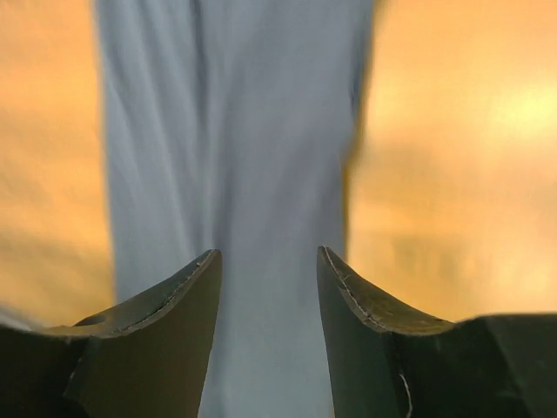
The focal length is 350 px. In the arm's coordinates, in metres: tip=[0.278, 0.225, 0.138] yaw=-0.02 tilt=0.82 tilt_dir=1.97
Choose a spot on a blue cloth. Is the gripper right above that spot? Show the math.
Blue cloth: at (231, 104)
Spot straight below the gripper: (334, 217)
Offset right in the image ≈ -0.081 m
Offset up in the image ≈ 0.084 m
Image right, in the arm's axes = (cos(yaw), sin(yaw)) = (cos(-0.02), sin(-0.02)) = (1.000, -0.020)
Image up, in the arm's axes = (-sin(yaw), cos(yaw)) = (0.020, 1.000)
Move = offset right × image right + offset up × image up = -0.081 × (1.000, -0.020) + 0.084 × (0.020, 1.000) = (-0.079, 0.086) m
Goal = tip + move = (0.278, 0.225) + (-0.079, 0.086) = (0.199, 0.311) m
Length of the move = √((-0.079)² + 0.086²) = 0.117 m
Lined up (within 0.02 m)? 0.117 ≥ 0.02, so no
